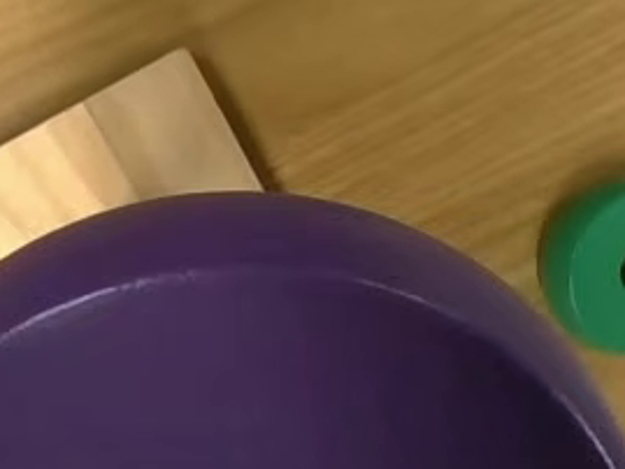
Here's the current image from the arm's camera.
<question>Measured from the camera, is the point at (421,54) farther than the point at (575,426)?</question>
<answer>yes</answer>
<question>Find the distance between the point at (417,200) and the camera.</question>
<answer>30.0 cm</answer>
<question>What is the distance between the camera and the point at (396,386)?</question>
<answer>7.2 cm</answer>
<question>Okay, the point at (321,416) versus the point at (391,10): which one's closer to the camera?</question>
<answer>the point at (321,416)</answer>
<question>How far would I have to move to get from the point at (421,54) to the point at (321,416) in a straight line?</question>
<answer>23.5 cm</answer>
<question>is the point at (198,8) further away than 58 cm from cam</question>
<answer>no</answer>
